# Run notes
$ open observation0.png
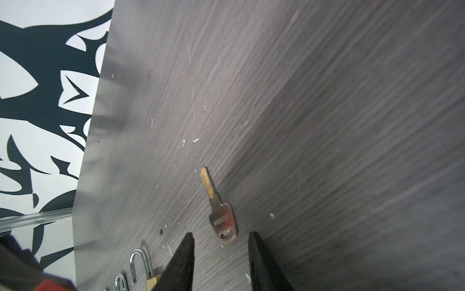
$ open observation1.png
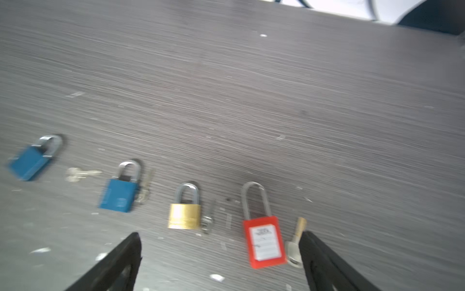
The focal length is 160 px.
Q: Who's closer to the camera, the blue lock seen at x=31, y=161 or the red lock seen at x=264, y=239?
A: The red lock is nearer the lens.
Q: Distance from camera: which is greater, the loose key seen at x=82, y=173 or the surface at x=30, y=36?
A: I'd go with the surface at x=30, y=36.
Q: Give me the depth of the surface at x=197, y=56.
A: The surface at x=197, y=56 sits about 30.9cm away.
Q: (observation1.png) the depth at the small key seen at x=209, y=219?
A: Looks like 20.7cm.
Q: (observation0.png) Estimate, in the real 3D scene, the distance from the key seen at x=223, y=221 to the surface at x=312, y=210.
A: That's roughly 6.0cm.
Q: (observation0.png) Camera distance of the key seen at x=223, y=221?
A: 11.5cm, roughly.
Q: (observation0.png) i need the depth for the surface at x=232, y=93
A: About 11.4cm from the camera.
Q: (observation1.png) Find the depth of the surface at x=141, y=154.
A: It's 23.9cm away.
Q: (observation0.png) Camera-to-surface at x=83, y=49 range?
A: Roughly 39.9cm.
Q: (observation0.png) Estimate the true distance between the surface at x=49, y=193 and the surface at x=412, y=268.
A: Roughly 97.4cm.
